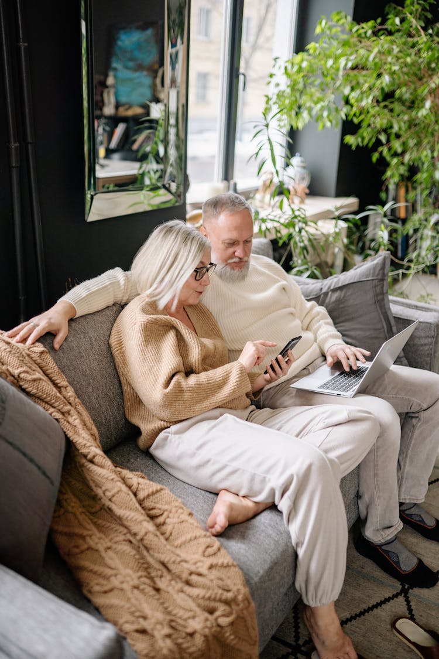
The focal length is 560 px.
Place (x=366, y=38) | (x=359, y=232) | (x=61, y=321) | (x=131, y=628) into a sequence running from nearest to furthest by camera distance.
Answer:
1. (x=131, y=628)
2. (x=61, y=321)
3. (x=366, y=38)
4. (x=359, y=232)

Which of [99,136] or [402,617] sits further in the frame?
[99,136]

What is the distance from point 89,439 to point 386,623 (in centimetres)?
103

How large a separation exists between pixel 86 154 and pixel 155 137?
462 mm

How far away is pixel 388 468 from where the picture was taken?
1746 mm

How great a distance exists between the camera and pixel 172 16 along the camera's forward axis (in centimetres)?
237

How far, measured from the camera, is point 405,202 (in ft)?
16.0

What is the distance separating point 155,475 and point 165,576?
1.45 ft

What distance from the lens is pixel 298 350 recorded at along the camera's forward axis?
6.73 feet

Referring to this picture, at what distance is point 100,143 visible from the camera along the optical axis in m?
2.14

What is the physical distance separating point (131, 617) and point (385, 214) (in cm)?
441

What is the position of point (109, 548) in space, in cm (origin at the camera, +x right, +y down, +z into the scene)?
(-24, 47, 121)

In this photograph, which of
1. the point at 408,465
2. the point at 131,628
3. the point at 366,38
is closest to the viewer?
the point at 131,628

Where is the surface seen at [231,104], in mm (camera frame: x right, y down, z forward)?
(76, -1430, 3551)

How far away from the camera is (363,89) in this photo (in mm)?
3107

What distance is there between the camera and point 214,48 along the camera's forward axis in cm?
340

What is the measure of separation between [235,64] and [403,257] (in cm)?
238

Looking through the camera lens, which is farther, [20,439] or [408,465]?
[408,465]

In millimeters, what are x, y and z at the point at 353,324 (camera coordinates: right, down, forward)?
(549, -22, 2291)

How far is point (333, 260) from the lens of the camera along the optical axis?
3.53m

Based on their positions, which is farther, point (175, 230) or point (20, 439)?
point (175, 230)

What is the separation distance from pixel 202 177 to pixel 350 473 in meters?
2.48

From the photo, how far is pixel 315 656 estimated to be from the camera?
1.48m
